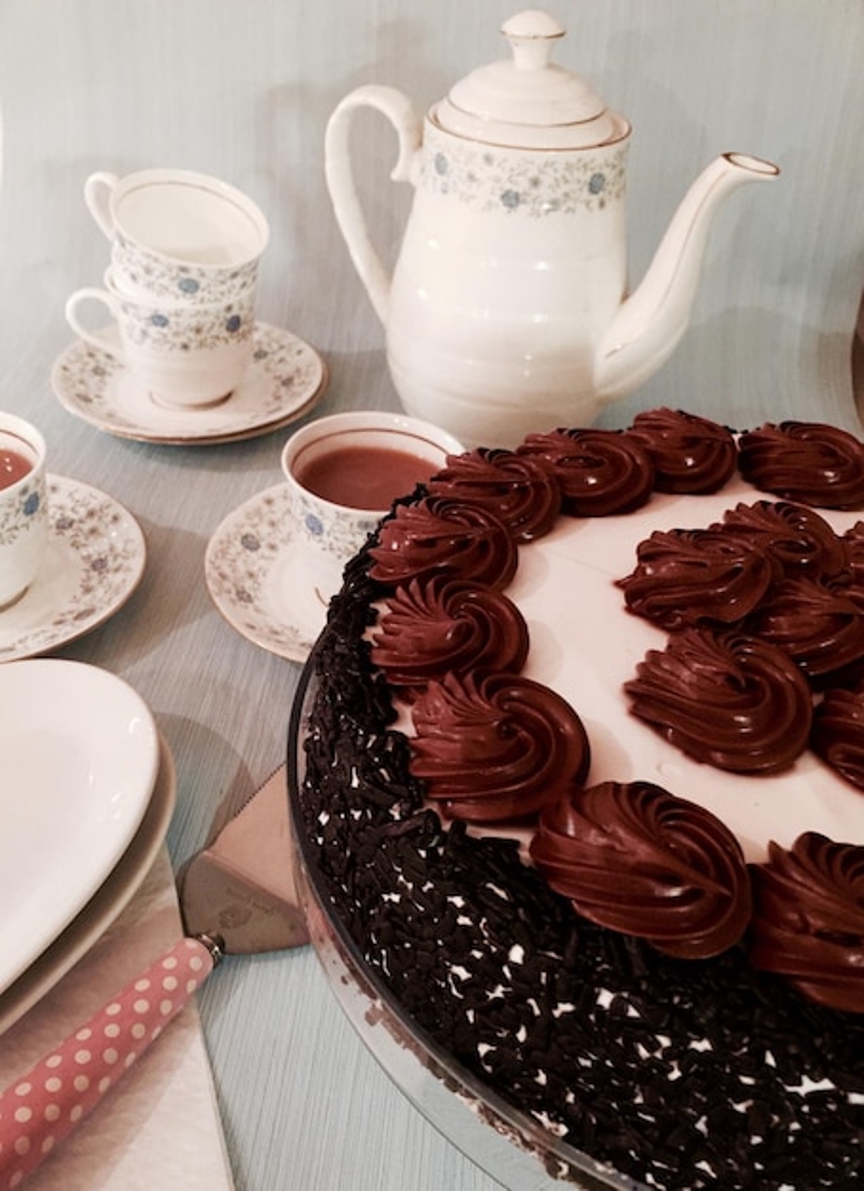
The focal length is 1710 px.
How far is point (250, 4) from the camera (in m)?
0.995
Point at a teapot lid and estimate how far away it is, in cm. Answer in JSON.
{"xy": [530, 96], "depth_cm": 77.8}
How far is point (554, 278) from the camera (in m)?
0.801
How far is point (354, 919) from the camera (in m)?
0.595
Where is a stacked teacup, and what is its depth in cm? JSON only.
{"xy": [176, 282], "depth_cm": 85.0}
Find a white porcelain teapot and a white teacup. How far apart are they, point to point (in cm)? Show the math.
White porcelain teapot: pixel (520, 248), depth ~ 79.5 cm
White teacup: pixel (174, 341), depth ~ 86.9 cm
Offset across the image ~ 17.5 cm
Depth offset = 86.9 - 79.5 = 7.4 cm
Distance = sqrt(offset across the image**2 + depth offset**2) = sqrt(17.5**2 + 7.4**2) = 19.0 cm
